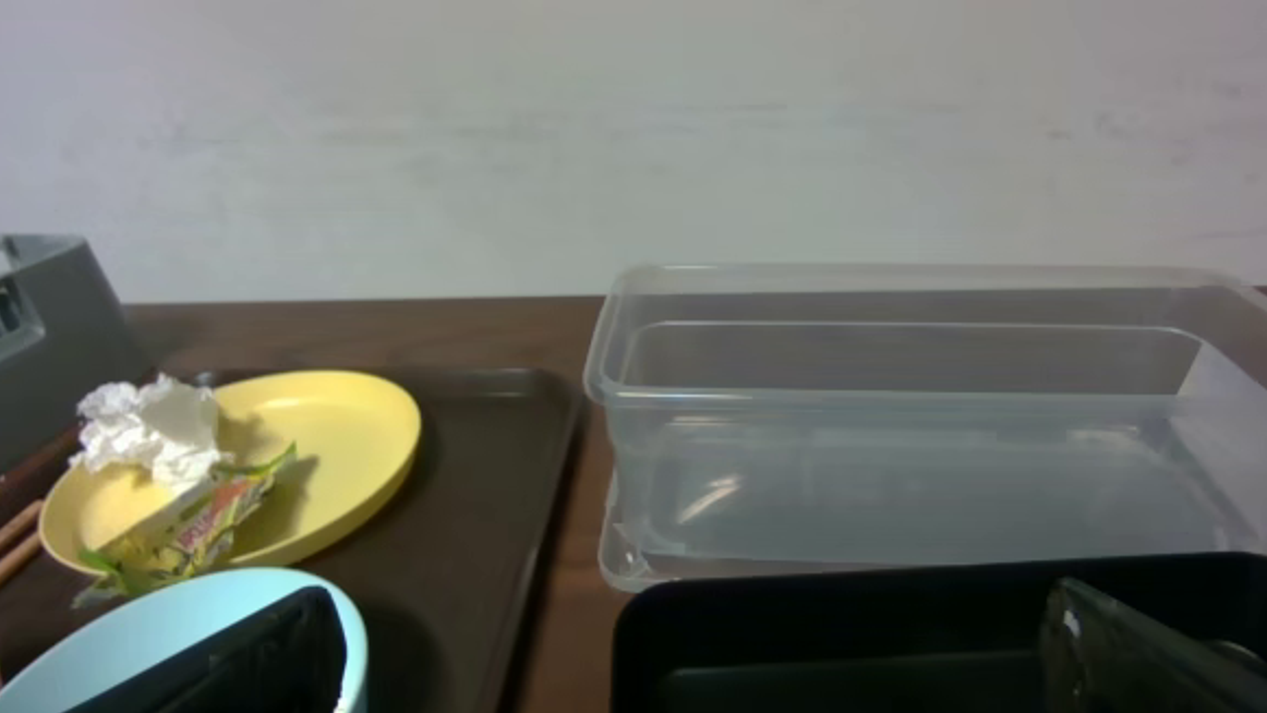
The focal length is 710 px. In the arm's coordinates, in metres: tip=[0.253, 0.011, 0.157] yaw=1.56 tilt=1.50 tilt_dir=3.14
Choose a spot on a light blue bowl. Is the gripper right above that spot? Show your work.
Light blue bowl: at (155, 624)
Spot straight below the gripper: below the image
Gap right in the image ≈ -0.197 m
Gap up in the image ≈ 0.115 m
Image right, in the arm's axes = (cos(yaw), sin(yaw)) = (cos(1.56), sin(1.56)) = (0.011, 1.000)
Image up, in the arm's axes = (-sin(yaw), cos(yaw)) = (-1.000, 0.011)
Move = gap right * image right + gap up * image up = -0.197 * (0.011, 1.000) + 0.115 * (-1.000, 0.011) = (-0.117, -0.196) m
Goal = tip + move = (0.253, 0.011) + (-0.117, -0.196) = (0.136, -0.185) m
Length of the move = sqrt((-0.117)^2 + (-0.196)^2) = 0.228 m
Lined up (within 0.02 m)? 0.228 >= 0.02, so no
